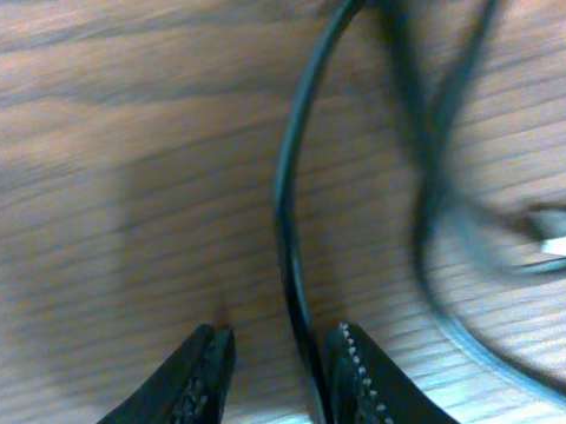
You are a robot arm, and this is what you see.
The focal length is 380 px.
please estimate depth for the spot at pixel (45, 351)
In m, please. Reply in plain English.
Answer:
The z-distance from the camera to the spot at pixel (45, 351) is 0.097 metres.
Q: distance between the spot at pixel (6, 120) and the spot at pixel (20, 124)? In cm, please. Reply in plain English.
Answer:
A string stretched from the spot at pixel (6, 120) to the spot at pixel (20, 124) would measure 0.4 centimetres.
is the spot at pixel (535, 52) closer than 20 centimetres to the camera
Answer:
Yes.
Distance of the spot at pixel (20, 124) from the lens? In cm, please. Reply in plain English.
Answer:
The depth of the spot at pixel (20, 124) is 9.5 centimetres.
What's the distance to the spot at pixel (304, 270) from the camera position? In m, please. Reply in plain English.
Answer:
Relative to the camera, the spot at pixel (304, 270) sits at a depth of 0.097 metres.
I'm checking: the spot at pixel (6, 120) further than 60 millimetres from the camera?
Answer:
Yes.
